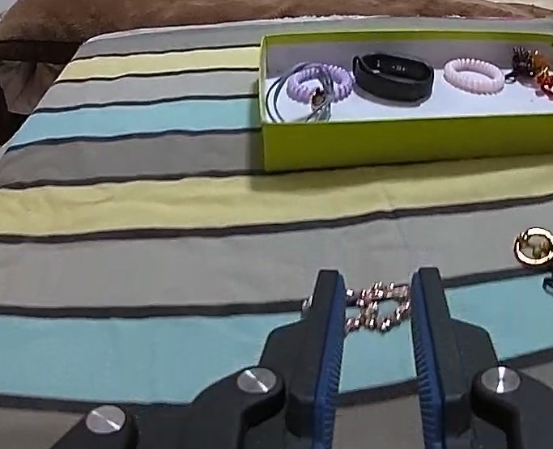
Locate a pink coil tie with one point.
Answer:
(474, 75)

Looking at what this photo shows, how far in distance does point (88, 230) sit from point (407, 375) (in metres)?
0.185

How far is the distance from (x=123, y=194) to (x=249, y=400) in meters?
0.235

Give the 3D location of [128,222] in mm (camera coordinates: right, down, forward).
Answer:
(-84, 1, 273)

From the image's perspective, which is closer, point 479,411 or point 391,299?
point 479,411

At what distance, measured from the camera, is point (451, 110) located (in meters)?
0.345

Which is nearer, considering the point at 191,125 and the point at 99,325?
the point at 99,325

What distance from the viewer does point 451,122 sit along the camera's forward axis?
0.280m

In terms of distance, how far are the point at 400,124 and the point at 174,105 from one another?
0.180 m

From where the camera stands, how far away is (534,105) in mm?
346

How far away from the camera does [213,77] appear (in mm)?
408

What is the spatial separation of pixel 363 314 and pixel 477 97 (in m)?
0.229

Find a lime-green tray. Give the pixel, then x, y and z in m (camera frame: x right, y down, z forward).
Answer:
(448, 140), at (0.105, -0.051, 0.289)

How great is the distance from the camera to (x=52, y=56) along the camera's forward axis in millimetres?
758

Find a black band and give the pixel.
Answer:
(393, 75)

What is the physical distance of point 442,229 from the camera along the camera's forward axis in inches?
10.02

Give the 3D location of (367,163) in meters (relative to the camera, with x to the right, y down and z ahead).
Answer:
(0.056, -0.037, 0.299)

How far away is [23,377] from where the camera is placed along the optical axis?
0.198 m

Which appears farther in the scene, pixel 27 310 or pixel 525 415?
pixel 27 310

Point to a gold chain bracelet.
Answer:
(376, 306)

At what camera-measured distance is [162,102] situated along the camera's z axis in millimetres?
377
